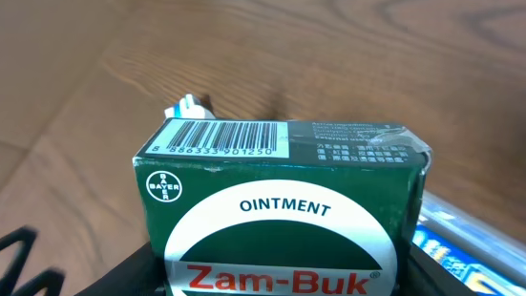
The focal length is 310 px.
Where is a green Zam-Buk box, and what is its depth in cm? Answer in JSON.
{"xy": [282, 200], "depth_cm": 6.7}
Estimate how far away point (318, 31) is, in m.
0.431
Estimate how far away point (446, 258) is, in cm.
23.6
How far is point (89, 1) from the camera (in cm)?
67.4
